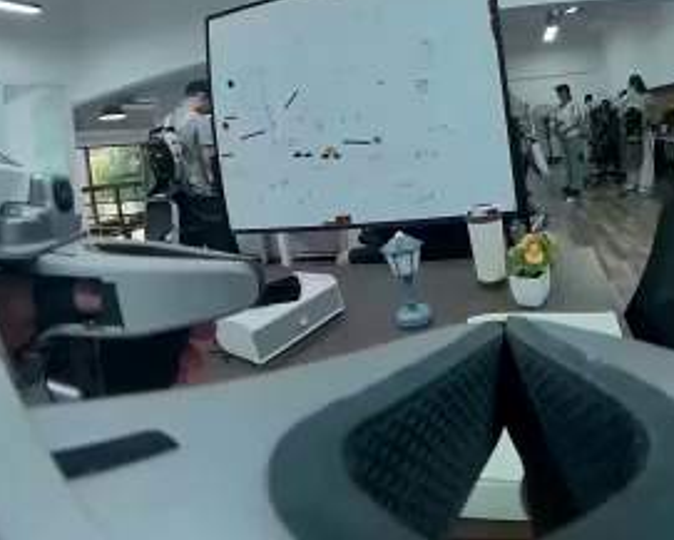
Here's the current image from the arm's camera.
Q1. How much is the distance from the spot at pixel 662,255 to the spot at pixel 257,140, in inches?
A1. Close to 56.1in.

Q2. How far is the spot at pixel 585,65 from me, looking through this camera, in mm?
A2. Roughly 3499mm.

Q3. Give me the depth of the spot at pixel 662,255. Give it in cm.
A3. About 69.5cm.

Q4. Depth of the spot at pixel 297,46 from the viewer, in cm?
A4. It's roughly 126.5cm from the lens.

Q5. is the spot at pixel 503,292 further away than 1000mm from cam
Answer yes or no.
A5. no

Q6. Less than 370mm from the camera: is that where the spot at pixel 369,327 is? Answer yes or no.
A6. no

